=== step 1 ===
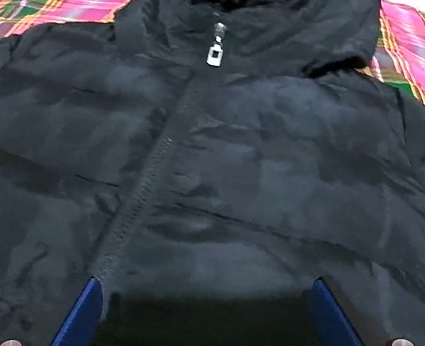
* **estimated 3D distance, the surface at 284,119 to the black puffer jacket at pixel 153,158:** 3.7in
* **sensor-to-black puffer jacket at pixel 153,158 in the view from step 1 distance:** 7.5in
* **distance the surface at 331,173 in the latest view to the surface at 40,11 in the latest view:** 18.8in
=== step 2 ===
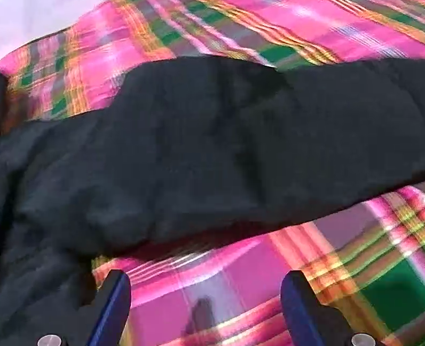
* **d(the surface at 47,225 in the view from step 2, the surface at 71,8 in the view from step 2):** 26.6in
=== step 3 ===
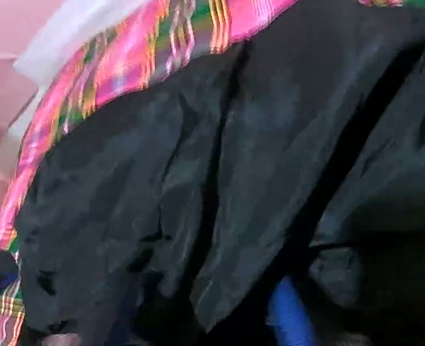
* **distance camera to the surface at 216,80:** 6.7in
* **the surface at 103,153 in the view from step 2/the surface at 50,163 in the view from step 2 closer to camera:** the surface at 103,153 in the view from step 2
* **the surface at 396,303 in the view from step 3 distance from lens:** 3.9in
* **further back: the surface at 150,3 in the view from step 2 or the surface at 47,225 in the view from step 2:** the surface at 150,3 in the view from step 2
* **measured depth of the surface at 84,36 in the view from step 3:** 30.8in
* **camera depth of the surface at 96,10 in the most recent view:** 28.3in
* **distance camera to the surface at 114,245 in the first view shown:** 5.8in
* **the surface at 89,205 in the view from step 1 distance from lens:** 6.3in
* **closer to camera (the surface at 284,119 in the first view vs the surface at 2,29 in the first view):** the surface at 284,119 in the first view
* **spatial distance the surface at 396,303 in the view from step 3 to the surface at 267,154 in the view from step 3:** 3.2in
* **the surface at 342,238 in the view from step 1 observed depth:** 6.2in
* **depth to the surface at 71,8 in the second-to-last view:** 26.3in
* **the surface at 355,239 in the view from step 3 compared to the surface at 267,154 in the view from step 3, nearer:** the surface at 355,239 in the view from step 3
